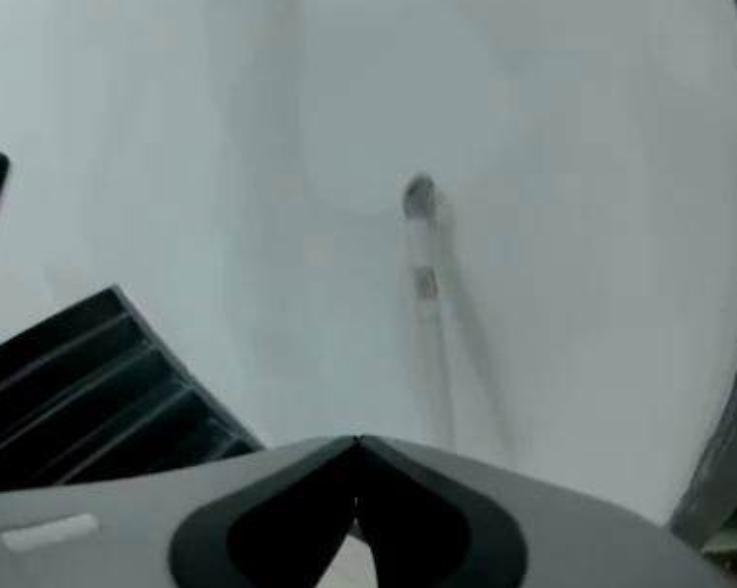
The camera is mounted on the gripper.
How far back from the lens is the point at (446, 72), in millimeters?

Depth: 224 millimeters.

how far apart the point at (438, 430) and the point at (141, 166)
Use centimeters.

Around 83.6 centimeters.

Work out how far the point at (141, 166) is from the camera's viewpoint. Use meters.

It's about 0.559 meters away.

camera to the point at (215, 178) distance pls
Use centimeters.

Somewhere near 44.7 centimeters.

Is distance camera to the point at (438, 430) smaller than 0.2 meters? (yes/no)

no

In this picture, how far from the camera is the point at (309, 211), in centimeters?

I'd estimate 37.3 centimeters.

